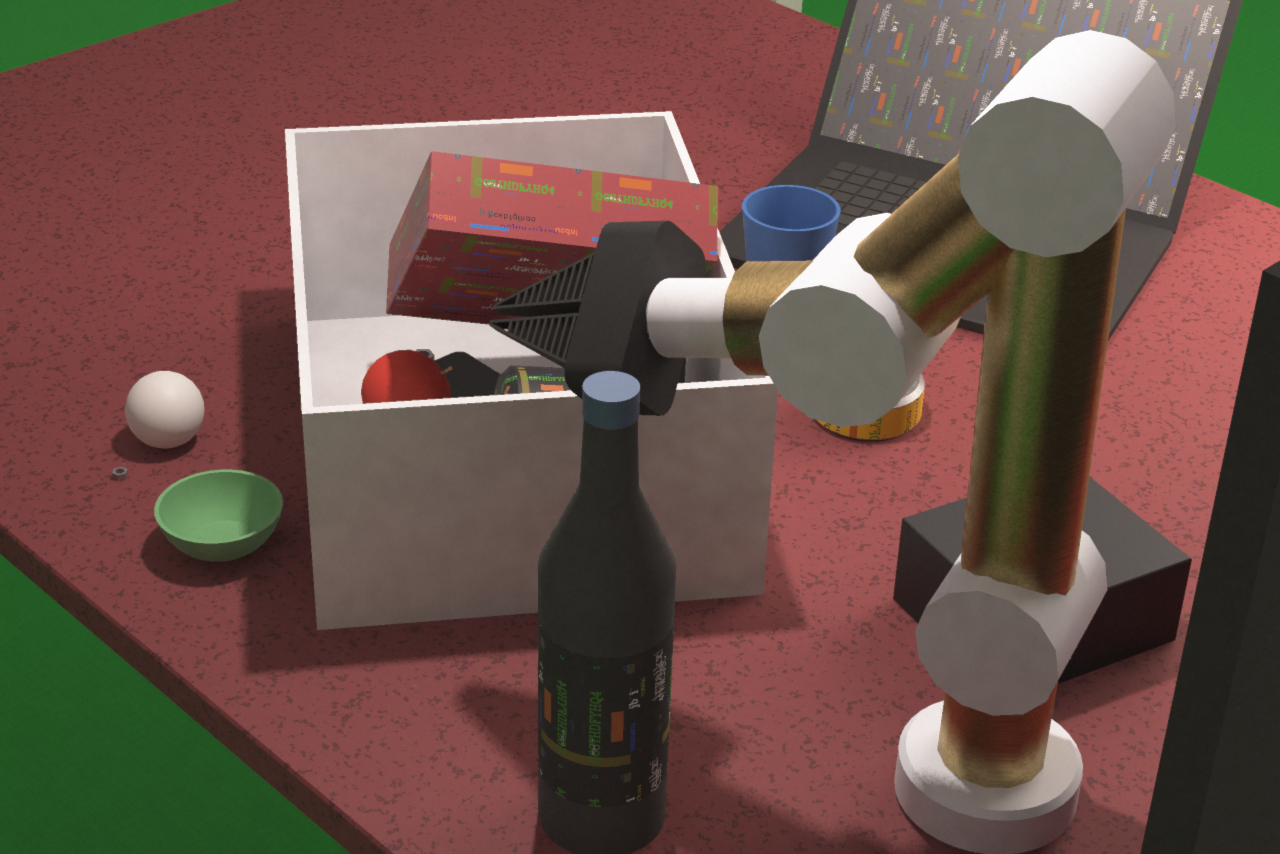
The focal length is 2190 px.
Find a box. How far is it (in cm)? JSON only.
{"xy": [519, 229], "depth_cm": 147.4}
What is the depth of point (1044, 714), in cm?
126.3
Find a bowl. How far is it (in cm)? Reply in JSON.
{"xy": [219, 514], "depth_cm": 153.5}
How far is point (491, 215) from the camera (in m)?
1.471
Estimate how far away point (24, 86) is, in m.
2.123
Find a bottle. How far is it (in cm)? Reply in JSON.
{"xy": [605, 643], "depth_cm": 118.7}
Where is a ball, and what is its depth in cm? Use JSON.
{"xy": [164, 409], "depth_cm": 157.7}
